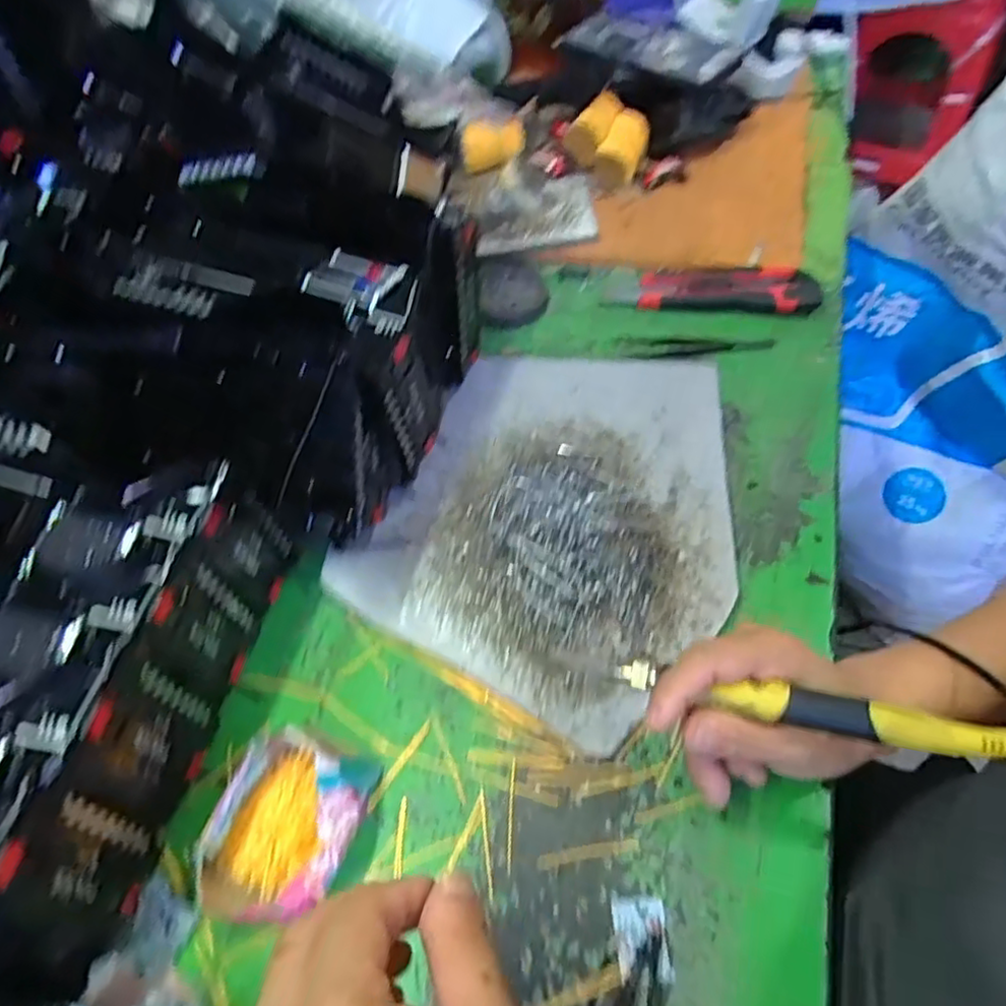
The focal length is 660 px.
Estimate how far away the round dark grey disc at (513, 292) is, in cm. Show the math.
Opposite edges: (513, 255), (513, 329)
Real size across the line of sight ≈ 6.2 cm
Apparent size = 329 - 255 = 74 px
Distance = focal length · real size / apparent size = 660 · 6.2 / 74 = 55.3 cm
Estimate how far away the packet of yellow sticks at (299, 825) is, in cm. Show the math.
Opposite edges: (316, 737), (224, 920)
Real size across the line of sight ≈ 10.3 cm
Apparent size = √((316 - 224)² + (920 - 737)²) = 205 px
Distance = focal length · real size / apparent size = 660 · 10.3 / 205 = 33.2 cm
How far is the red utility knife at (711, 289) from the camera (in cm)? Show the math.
Opposite edges: (602, 292), (822, 292)
Real size across the line of sight ≈ 17.4 cm
Apparent size = 822 - 602 = 220 px
Distance = focal length · real size / apparent size = 660 · 17.4 / 220 = 52.2 cm
